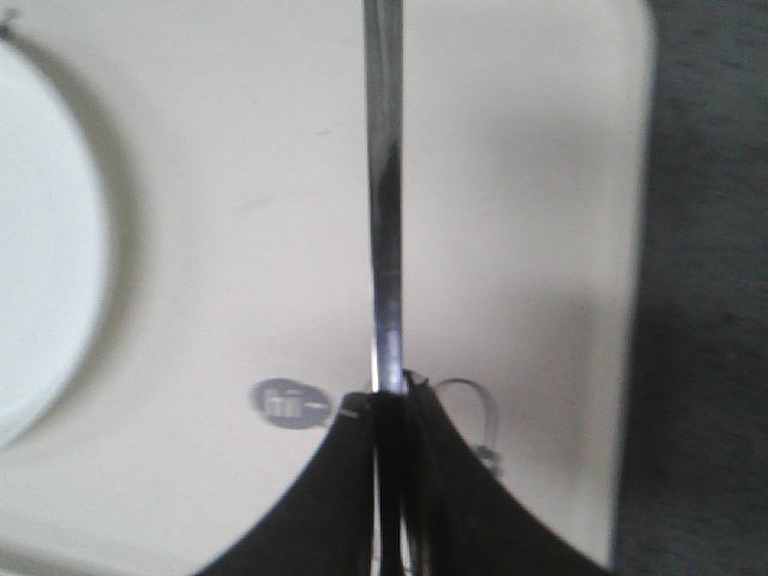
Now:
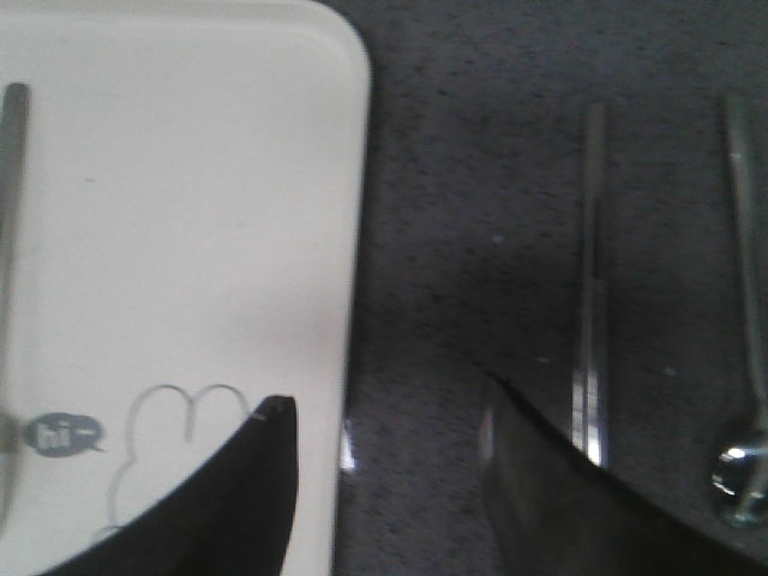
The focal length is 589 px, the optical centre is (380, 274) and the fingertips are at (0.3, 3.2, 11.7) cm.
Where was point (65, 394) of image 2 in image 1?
[293, 359]
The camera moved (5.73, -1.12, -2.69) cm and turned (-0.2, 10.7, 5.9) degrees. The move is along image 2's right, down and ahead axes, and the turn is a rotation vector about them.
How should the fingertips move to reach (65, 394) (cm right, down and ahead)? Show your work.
Same point in image 1: (293, 359)
Lens distortion: small
With the camera's turn undone = (293, 359) rotated by (0.2, -10.7, -5.9) degrees = (186, 375)
Shift in x = 186 - 65 = 121 px
Pixels from centre = 186 - 380 = -194 px
Depth = (focal length · move right - pixels from centre · move ahead) / shift = (589 · 5.73 - (-194) · (-2.69)) / 121 = (3374.97 - 521.86) / 121 = 2853.11 / 121 = 23.6 cm
Right of the camera = (x - centre x) · depth / focal length = (65 - 380) · 23.6 / 589 = -12.6 cm
Down from the camera = (y - centre y) · depth / focal length = (394 - 274) · 23.6 / 589 = 4.8 cm
Offset = (right, down, depth) - fingertips = (-12.6, 4.8, 23.6) - (0.3, 3.2, 11.7) = (-12.9, 1.6, 11.9) cm
Between the fingers? no
